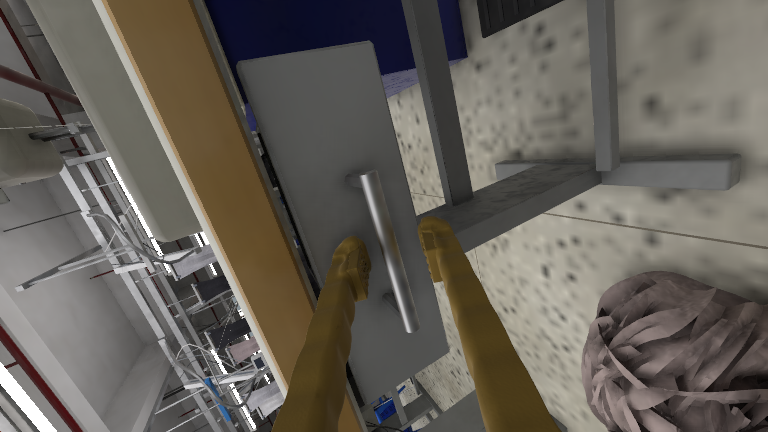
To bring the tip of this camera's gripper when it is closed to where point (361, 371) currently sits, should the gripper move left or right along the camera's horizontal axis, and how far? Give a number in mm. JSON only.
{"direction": "left", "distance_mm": 22}

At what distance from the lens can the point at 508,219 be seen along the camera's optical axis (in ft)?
1.758

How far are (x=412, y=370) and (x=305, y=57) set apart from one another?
229 millimetres

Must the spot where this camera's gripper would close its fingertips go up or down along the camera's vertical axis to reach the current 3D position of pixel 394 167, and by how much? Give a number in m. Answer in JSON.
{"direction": "up", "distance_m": 0.051}

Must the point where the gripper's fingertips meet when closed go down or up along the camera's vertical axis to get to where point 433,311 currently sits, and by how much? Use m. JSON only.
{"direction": "down", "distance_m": 0.056}

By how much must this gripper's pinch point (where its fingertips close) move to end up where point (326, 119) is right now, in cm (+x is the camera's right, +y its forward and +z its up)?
(-4.0, -0.4, 7.6)

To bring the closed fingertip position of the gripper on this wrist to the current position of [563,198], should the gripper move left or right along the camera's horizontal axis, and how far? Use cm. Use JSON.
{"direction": "right", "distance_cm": 36.7}

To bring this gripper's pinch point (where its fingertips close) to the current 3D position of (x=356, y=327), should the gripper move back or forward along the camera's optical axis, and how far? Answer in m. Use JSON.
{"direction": "forward", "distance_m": 0.025}

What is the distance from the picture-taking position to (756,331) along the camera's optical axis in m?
0.454

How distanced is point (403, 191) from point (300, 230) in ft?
0.240

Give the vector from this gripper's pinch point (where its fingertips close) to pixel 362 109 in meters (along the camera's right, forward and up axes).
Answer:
(-0.019, 0.004, 0.085)

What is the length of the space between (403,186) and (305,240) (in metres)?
0.074

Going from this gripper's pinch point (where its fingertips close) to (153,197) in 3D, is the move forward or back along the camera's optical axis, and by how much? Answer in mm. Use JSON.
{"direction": "forward", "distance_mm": 95}

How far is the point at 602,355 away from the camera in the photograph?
572 mm

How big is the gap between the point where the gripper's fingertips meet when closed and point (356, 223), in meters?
0.031

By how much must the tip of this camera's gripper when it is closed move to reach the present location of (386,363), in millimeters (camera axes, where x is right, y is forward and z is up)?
(-4, 41, -91)

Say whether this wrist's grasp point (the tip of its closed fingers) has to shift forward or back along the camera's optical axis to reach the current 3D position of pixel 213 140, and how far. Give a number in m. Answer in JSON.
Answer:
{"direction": "back", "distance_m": 0.033}

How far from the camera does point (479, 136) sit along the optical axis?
3.207 ft

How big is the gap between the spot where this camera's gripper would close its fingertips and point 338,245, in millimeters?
37

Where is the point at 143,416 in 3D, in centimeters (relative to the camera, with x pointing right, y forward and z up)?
(-354.9, 421.3, -295.9)
